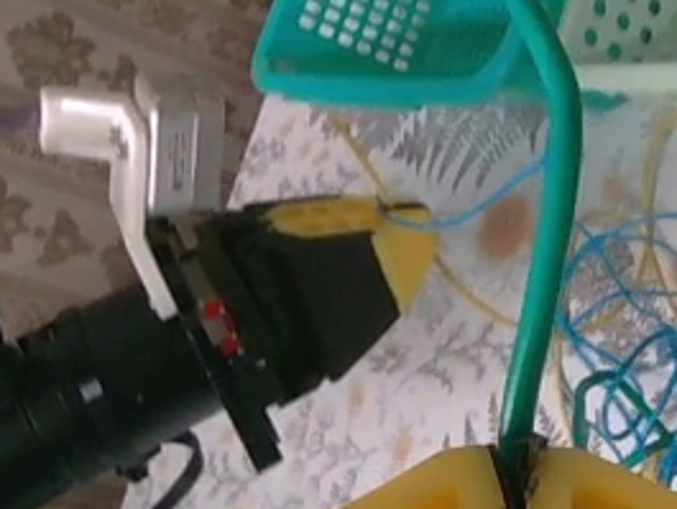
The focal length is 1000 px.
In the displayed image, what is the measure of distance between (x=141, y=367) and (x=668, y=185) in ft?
0.817

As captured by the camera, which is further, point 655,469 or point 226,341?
point 655,469

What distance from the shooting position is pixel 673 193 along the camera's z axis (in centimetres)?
45.1

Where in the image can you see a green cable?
[563,139]

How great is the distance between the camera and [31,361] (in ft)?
1.176

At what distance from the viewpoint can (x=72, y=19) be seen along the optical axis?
0.861m

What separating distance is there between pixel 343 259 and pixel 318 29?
307 millimetres

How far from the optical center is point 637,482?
82mm

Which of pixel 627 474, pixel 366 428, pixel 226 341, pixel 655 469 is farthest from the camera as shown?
pixel 366 428

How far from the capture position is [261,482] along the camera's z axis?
673 mm

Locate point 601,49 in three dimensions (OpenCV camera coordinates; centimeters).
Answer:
(11.7, -9.1, 42.8)

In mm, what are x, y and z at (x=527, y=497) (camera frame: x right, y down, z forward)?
(15, 19, 81)

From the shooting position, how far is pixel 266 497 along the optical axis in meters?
0.662

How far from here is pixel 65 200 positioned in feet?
2.870

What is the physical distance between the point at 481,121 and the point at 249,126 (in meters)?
0.396

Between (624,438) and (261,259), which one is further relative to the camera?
(624,438)

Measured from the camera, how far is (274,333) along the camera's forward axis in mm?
358

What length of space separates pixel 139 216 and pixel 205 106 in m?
0.041
